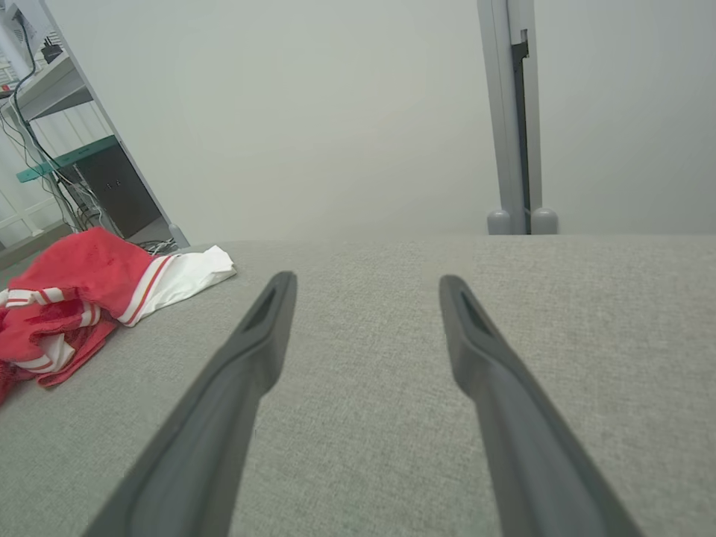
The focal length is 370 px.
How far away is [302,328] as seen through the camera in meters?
0.275

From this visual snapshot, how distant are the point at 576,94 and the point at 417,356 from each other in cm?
45.0

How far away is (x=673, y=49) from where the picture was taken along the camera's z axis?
38.5 centimetres

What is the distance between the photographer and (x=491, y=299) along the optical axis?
243 millimetres

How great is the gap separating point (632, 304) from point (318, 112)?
60.1 cm

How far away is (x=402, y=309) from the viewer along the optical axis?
0.860 feet

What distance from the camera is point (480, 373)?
7.7cm

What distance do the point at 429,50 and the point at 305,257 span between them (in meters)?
0.363

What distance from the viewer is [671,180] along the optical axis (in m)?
0.458

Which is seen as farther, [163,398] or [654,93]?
[654,93]

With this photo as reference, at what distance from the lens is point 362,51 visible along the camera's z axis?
0.564 meters

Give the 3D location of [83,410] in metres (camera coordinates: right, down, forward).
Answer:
(-0.207, 0.107, 0.277)

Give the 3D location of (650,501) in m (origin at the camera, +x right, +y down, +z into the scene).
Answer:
(0.106, 0.085, 0.123)

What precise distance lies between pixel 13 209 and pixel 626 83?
9.988ft

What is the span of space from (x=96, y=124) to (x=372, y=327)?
2820mm

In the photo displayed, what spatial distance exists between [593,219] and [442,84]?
0.308 meters

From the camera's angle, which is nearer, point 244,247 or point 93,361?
point 93,361

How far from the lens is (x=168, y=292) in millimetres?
393

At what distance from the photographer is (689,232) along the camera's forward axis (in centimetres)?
47.9

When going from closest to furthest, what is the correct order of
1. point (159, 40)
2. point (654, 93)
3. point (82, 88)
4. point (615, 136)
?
1. point (654, 93)
2. point (615, 136)
3. point (159, 40)
4. point (82, 88)

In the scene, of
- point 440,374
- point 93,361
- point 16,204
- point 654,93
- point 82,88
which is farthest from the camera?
point 16,204

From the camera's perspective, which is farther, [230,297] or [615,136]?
[615,136]

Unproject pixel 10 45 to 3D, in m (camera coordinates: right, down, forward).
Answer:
(-1.173, -0.752, 1.193)
